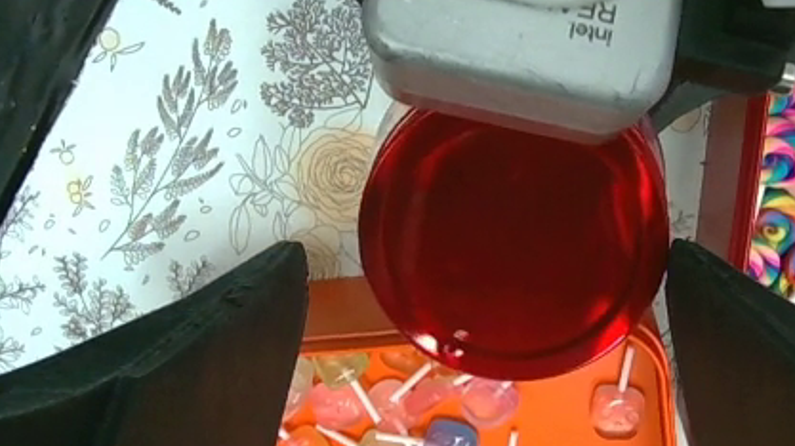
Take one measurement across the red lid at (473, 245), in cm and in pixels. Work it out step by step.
Physical size ≈ 6.0 cm
Opposite edges: (360, 235), (664, 262)
Size in pixels = sqrt((664 - 360)^2 + (262 - 235)^2) = 305 px
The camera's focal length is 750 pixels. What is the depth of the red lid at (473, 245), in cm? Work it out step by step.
Distance = focal length * physical size / size in pixels = 750 * 6.0 / 305 = 14.8 cm
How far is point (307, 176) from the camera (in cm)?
28.9
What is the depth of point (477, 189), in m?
0.144
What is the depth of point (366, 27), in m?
0.097
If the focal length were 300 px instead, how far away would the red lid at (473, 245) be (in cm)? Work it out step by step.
Distance = focal length * physical size / size in pixels = 300 * 6.0 / 305 = 5.9 cm
